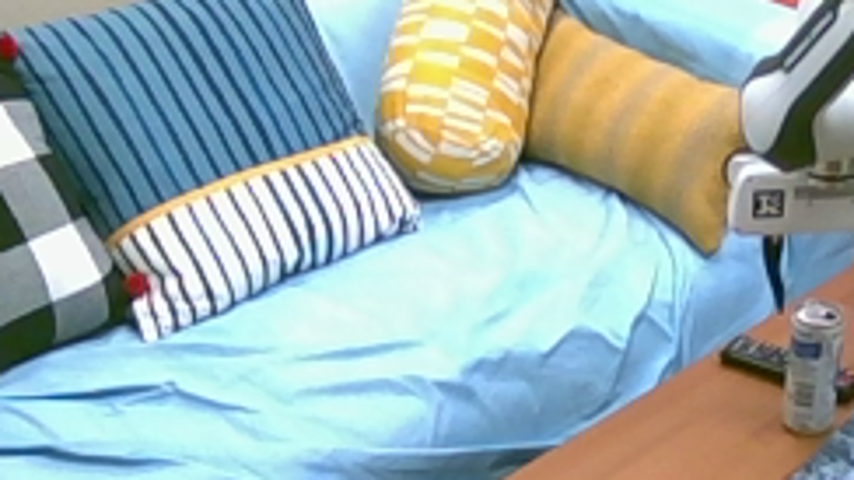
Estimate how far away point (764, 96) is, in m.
1.160
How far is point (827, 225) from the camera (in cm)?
137.1
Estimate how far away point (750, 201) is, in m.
1.352
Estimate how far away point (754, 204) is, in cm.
135.4
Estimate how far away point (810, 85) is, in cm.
110.6
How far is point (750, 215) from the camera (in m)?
1.361
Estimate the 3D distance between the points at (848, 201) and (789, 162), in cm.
19.8
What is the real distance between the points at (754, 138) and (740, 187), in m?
0.159
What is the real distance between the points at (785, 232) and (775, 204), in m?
0.034
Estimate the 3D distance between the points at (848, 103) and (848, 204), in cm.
20.7
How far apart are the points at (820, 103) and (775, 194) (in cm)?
24.5
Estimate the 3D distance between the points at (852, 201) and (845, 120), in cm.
20.0
